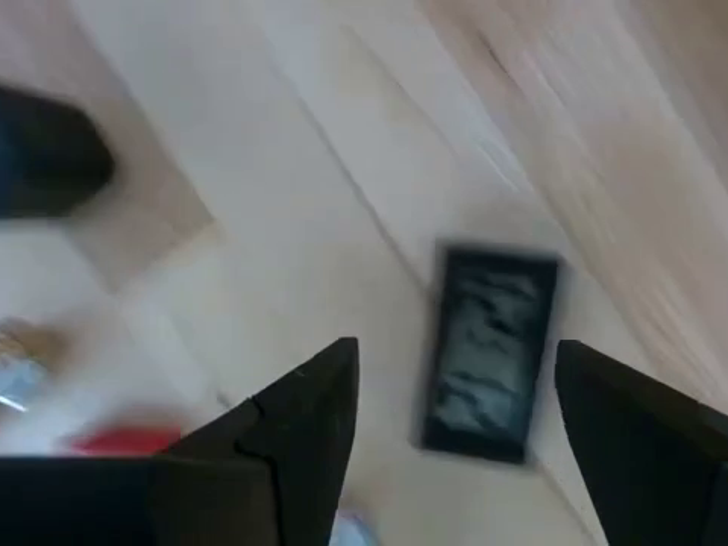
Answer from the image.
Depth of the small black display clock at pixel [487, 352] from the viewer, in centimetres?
13.7 centimetres
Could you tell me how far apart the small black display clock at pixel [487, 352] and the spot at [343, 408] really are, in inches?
2.4 inches
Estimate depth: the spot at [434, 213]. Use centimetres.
14.8 centimetres
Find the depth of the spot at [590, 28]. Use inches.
5.2 inches
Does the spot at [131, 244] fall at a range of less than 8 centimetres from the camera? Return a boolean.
false
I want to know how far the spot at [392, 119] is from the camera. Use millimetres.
147 millimetres
